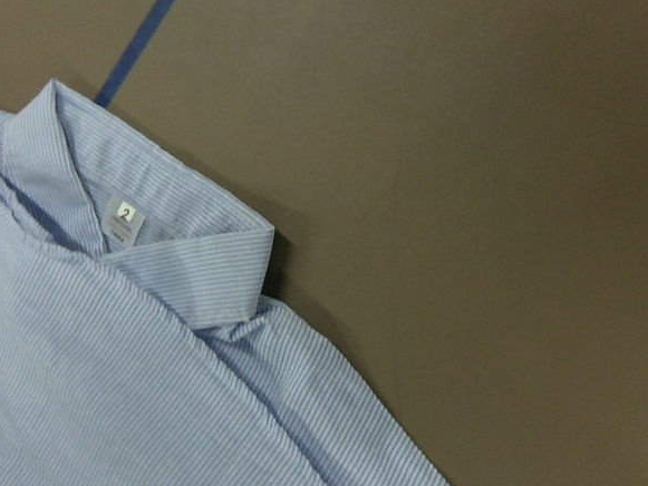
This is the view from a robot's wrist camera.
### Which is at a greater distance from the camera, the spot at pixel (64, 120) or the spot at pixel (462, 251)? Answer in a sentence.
The farther one is the spot at pixel (64, 120).

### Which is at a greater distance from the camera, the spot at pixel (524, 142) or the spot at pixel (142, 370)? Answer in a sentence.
The farther one is the spot at pixel (142, 370).

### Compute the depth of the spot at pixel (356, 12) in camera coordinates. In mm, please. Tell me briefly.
Roughly 253 mm.

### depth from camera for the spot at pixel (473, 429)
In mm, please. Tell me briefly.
241 mm, roughly.

